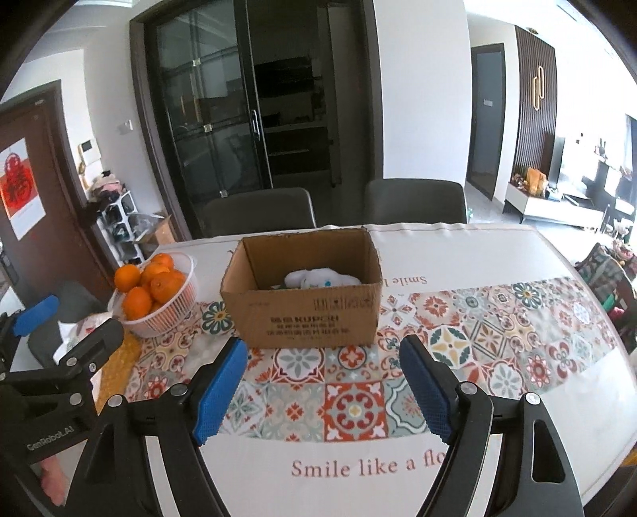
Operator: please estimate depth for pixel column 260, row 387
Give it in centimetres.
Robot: approximately 36.8 cm
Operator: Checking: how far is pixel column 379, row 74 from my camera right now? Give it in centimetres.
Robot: approximately 99.1 cm
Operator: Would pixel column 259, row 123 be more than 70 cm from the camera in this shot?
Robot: yes
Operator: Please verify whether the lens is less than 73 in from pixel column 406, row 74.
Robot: yes
